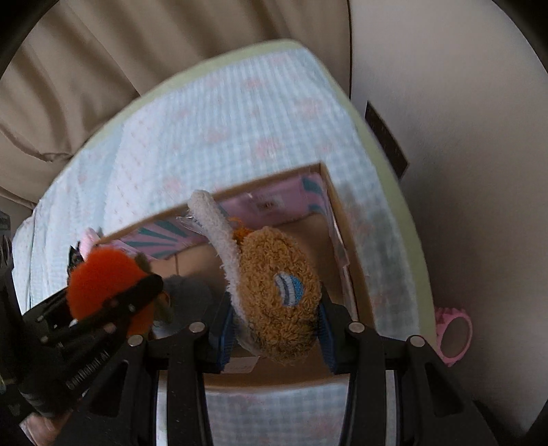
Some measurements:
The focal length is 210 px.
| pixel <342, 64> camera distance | 47 centimetres. |
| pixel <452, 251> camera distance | 32 centimetres. |
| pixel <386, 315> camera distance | 19 centimetres. |
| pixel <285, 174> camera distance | 17 centimetres. |
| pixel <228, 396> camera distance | 21 centimetres. |
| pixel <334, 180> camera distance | 25 centimetres. |
